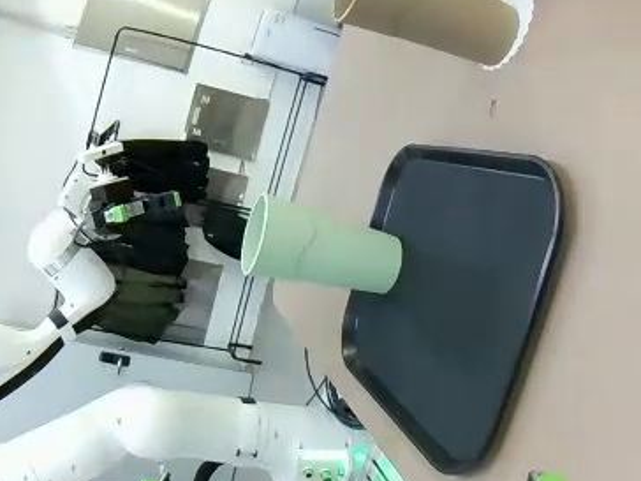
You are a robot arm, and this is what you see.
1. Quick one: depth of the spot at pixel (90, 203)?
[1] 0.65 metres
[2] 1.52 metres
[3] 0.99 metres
[3] 0.99 metres
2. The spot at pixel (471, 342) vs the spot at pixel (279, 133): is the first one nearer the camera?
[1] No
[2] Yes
[2] Yes
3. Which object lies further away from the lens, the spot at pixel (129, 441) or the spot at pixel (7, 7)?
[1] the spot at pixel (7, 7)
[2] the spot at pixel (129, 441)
[1] the spot at pixel (7, 7)
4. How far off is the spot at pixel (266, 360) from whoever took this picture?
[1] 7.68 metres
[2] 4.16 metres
[2] 4.16 metres
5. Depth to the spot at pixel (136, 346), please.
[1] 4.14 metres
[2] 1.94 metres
[1] 4.14 metres
